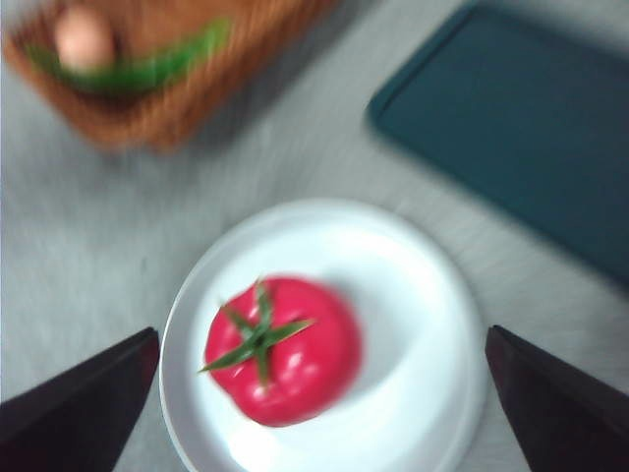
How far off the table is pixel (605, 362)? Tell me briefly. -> Its height is 0.000 metres.
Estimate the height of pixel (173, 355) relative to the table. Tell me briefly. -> It's 0.015 metres up.
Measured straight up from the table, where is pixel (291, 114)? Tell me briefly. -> Its height is 0.000 metres.
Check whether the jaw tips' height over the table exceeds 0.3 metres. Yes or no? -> no
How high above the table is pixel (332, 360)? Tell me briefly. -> Its height is 0.052 metres.
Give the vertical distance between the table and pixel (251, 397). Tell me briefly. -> Its height is 0.054 metres.
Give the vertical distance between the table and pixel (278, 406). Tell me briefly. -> Its height is 0.052 metres.
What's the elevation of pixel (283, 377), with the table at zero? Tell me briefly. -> It's 0.057 metres up.
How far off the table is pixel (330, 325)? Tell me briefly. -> It's 0.053 metres up.
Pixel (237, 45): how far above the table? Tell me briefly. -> Its height is 0.059 metres.
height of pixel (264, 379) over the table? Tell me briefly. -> Its height is 0.057 metres.
